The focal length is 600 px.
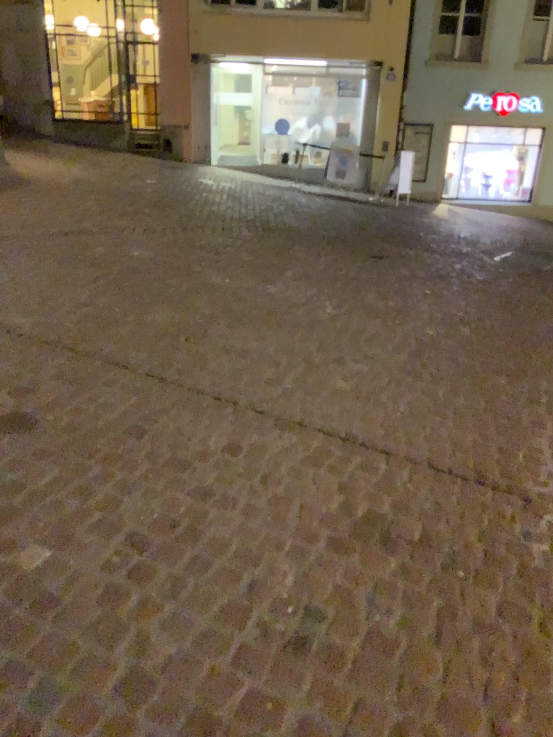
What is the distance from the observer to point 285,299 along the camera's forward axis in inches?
179

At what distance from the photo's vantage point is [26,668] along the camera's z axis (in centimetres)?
142

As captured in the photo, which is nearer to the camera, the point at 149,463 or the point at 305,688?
the point at 305,688

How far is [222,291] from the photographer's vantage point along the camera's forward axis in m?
4.54

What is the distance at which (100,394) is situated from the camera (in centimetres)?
274

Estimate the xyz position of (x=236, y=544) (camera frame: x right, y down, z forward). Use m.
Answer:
(-0.12, 0.58, 1.91)

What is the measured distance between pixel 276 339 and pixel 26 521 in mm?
2072

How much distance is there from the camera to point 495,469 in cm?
254

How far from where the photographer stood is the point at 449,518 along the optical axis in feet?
7.09

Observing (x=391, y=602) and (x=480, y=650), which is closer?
(x=480, y=650)

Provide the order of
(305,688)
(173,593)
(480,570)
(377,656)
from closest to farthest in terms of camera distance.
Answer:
(305,688)
(377,656)
(173,593)
(480,570)

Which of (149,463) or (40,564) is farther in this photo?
(149,463)

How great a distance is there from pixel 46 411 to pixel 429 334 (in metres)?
2.67

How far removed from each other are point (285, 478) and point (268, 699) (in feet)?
3.11

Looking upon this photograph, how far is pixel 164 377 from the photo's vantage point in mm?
2990

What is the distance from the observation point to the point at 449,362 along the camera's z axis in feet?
12.2

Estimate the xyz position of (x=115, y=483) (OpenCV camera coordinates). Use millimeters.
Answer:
(-566, 436, 2133)

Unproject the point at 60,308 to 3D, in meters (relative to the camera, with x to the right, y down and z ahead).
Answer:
(-1.33, -0.32, 3.74)

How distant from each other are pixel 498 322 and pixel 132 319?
2.79 meters

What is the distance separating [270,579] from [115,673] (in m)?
0.51

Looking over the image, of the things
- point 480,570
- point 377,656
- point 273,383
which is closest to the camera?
point 377,656

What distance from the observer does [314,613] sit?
1672 mm

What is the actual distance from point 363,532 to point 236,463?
0.58m
